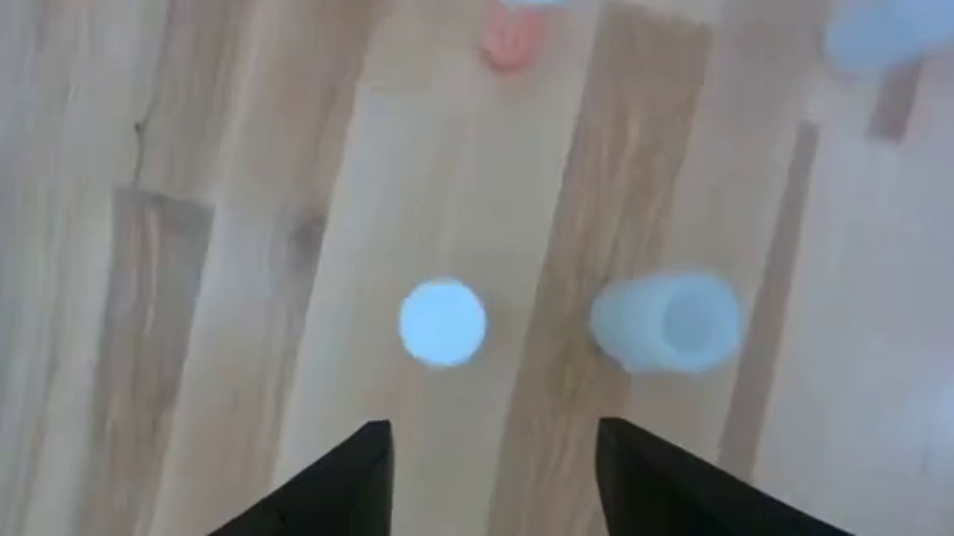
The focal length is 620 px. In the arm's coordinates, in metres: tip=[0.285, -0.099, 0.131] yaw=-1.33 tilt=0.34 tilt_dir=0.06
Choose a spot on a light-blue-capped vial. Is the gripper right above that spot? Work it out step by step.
Light-blue-capped vial: pixel (441, 321)
Where the gripper would land: (442, 383)
Gap right in the image: about -0.004 m
Gap up in the image: about 0.024 m
Image right, in the arm's axes = (cos(yaw), sin(yaw)) = (cos(-1.33), sin(-1.33)) = (0.238, -0.971)
Image up, in the arm's axes = (-sin(yaw), cos(yaw)) = (0.971, 0.238)
Move = gap right * image right + gap up * image up = -0.004 * (0.238, -0.971) + 0.024 * (0.971, 0.238) = (0.022, 0.010) m
Goal = tip + move = (0.285, -0.099) + (0.022, 0.010) = (0.307, -0.089) m
Length of the move = sqrt(0.022^2 + 0.010^2) = 0.024 m
Lined up (within 0.02 m)? 0.024 >= 0.02, so no
